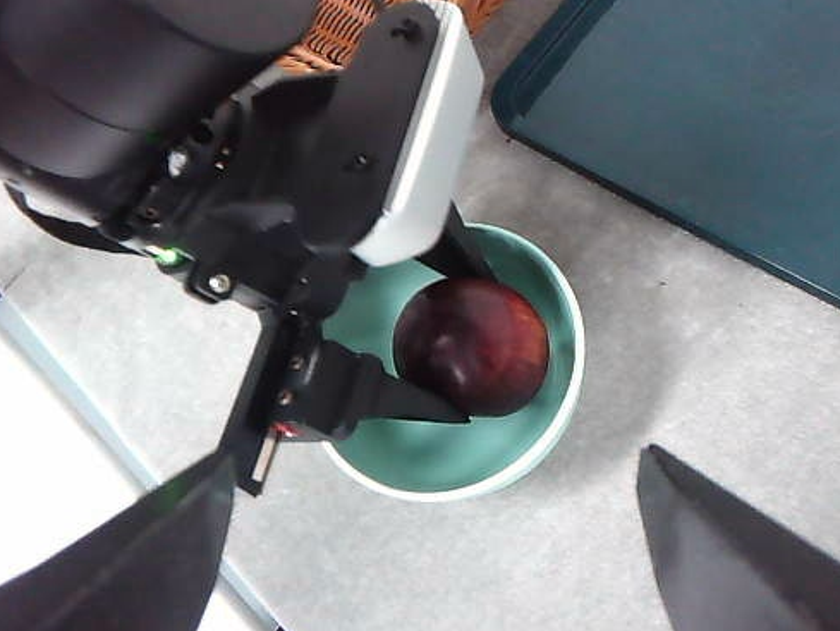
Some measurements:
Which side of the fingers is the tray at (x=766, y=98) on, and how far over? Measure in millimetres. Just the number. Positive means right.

159

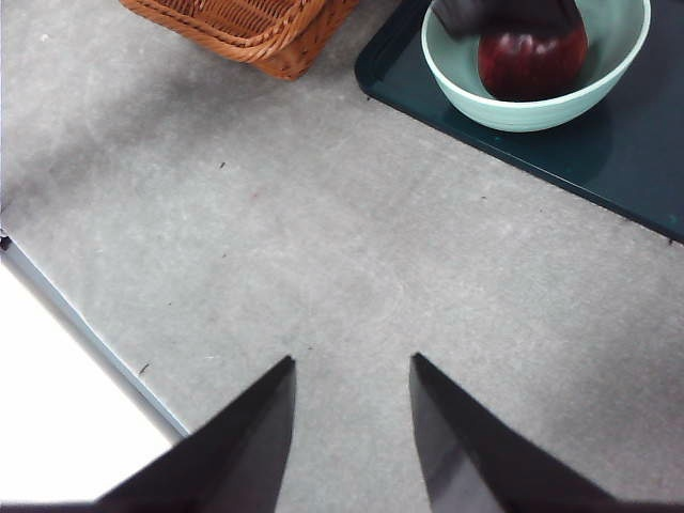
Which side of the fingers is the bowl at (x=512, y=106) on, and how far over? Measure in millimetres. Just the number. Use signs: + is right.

87

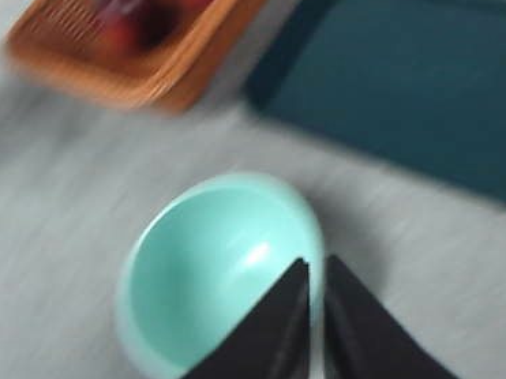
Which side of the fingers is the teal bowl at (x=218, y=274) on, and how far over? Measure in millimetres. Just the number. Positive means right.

-62

